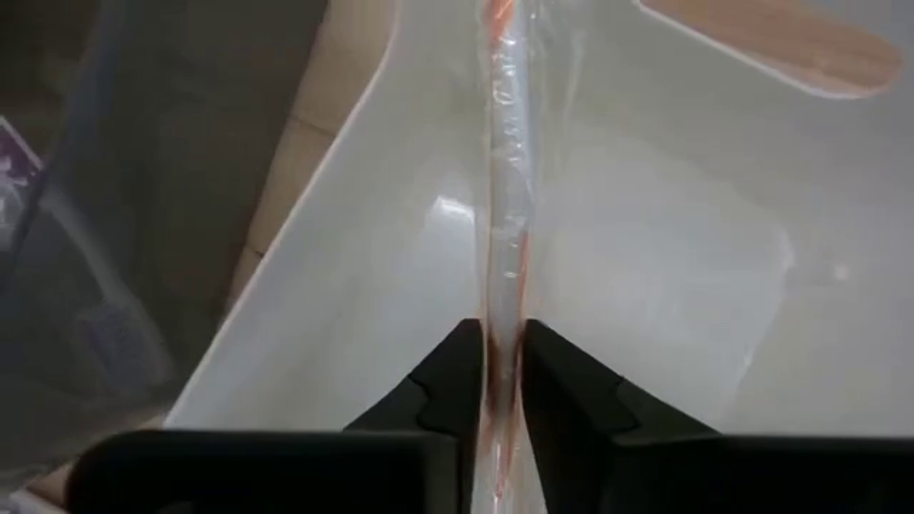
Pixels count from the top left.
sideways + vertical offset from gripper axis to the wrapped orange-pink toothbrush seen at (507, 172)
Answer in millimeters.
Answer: 5 to the right; 29 up
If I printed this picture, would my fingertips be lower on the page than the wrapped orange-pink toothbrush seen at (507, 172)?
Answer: yes
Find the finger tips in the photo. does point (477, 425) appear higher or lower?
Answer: lower
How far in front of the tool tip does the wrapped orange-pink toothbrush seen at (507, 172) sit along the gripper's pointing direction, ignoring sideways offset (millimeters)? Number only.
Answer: 55
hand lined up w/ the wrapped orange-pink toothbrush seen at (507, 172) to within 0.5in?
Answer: no
